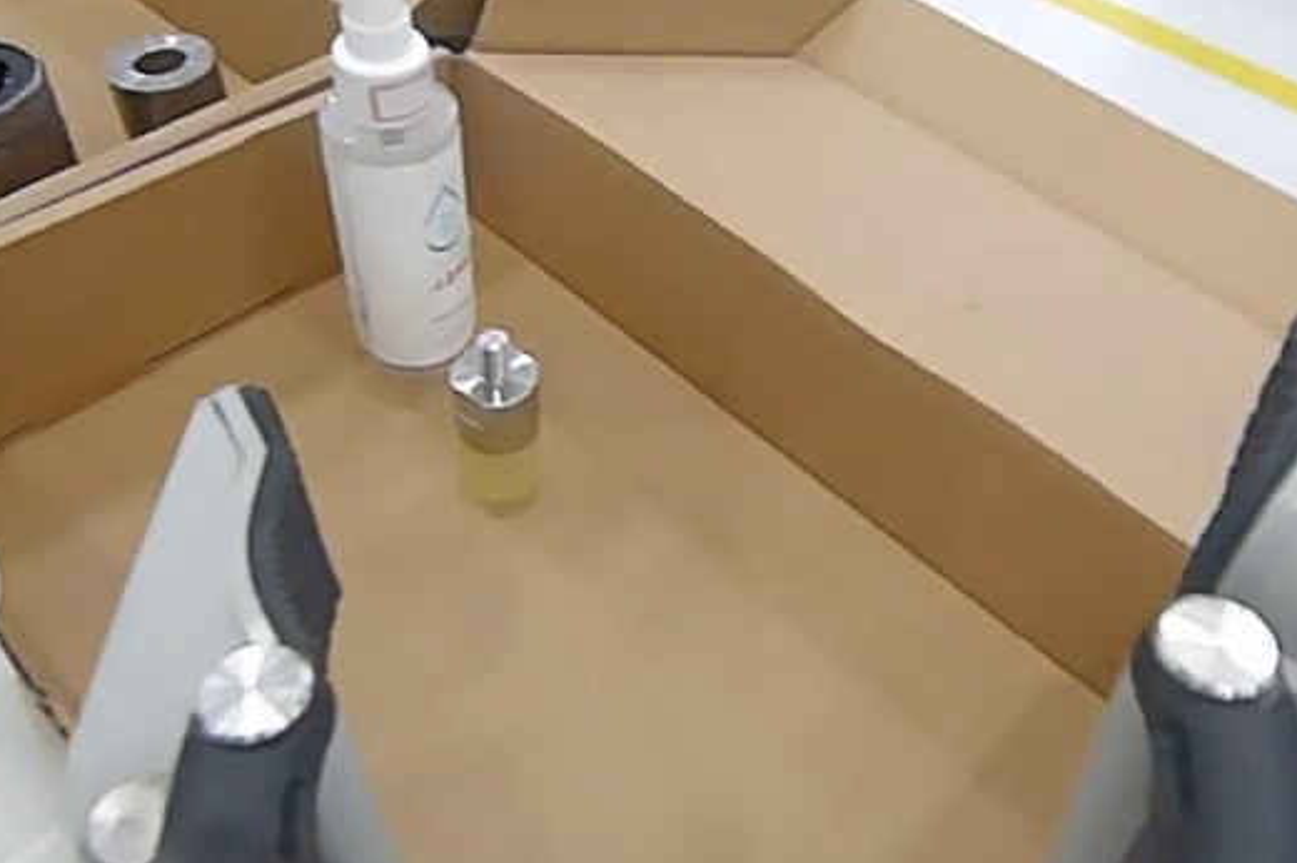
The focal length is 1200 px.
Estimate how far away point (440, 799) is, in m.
0.31
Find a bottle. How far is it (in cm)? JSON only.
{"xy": [395, 180], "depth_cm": 35.1}
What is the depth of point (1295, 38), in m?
1.99
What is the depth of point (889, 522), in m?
0.38
